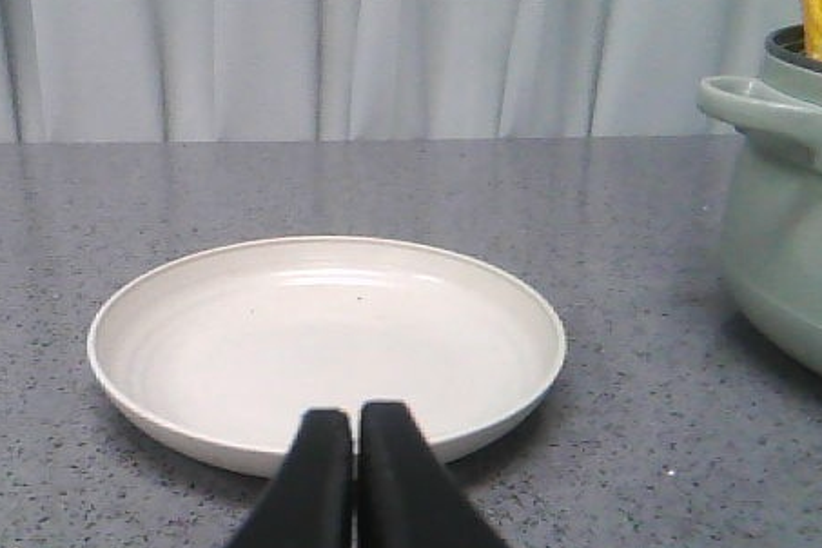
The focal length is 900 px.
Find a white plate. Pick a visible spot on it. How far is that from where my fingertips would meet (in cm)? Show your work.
Where the fingertips would meet: pixel (354, 464), depth ~ 12.0 cm
White plate: pixel (233, 340), depth ~ 40.3 cm
Forward = object depth - fingertip depth = 40.3 - 12.0 = 28.3 cm
Right of the fingertips ~ -5.4 cm
Down from the fingertips ~ 1.5 cm
Straight-line distance = sqrt(forward**2 + right**2 + down**2) = sqrt(28.3**2 + (-5.4)**2 + 1.5**2) = 28.8 cm
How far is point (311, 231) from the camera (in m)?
0.564
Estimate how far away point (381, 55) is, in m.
0.752
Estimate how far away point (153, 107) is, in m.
0.759
